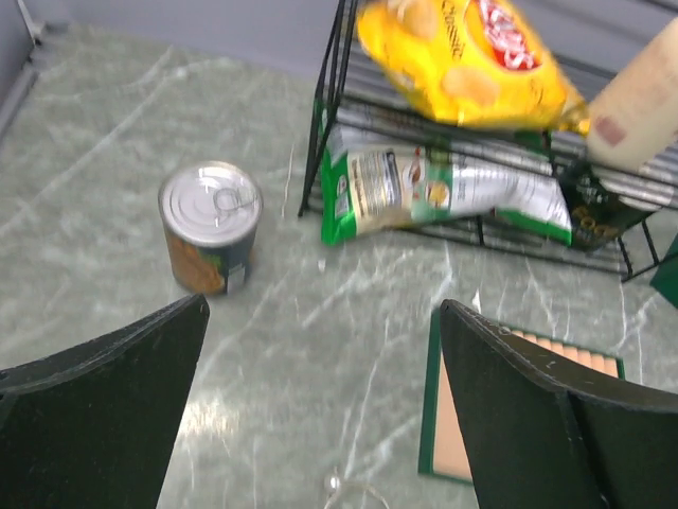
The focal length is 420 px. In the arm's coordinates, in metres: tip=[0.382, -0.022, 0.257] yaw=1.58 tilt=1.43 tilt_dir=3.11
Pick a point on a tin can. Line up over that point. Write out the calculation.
Tin can: pixel (210, 202)
Where the gripper would land: (256, 420)
Gap right in the image: about -0.060 m
Gap up in the image: about 0.131 m
Image right, in the arm's axes = (cos(yaw), sin(yaw)) = (cos(1.58), sin(1.58)) = (-0.009, 1.000)
Image up, in the arm's axes = (-sin(yaw), cos(yaw)) = (-1.000, -0.009)
Move = gap right * image right + gap up * image up = -0.060 * (-0.009, 1.000) + 0.131 * (-1.000, -0.009) = (-0.130, -0.061) m
Goal = tip + move = (0.382, -0.022) + (-0.130, -0.061) = (0.252, -0.083) m
Distance to move = sqrt((-0.130)^2 + (-0.061)^2) = 0.144 m
Lined up before the move (within 0.02 m)? 0.144 >= 0.02, so no
